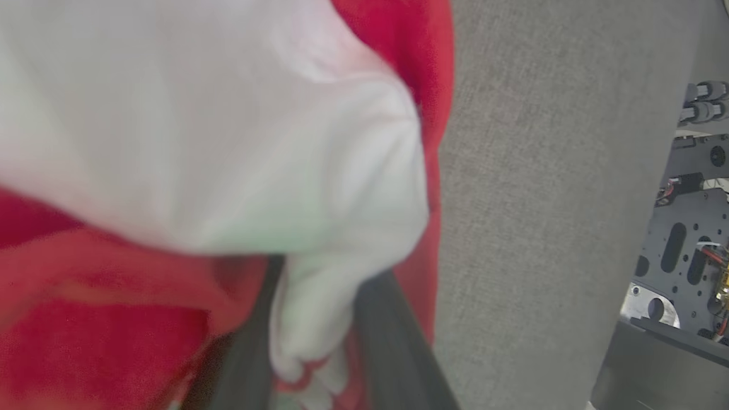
viewer distance to the surface at (x=570, y=133) (centimetres):
13.2
the surface at (x=472, y=366) z-depth (centimetres):
13.2
the surface at (x=544, y=66) camera depth (centimetres):
12.6
depth of the surface at (x=505, y=92) (centimetres):
12.2
distance from the surface at (x=472, y=366) to the surface at (x=570, y=133) (centimetres):
9.3
the surface at (x=556, y=134) z distance from camera (centimetres):
13.0
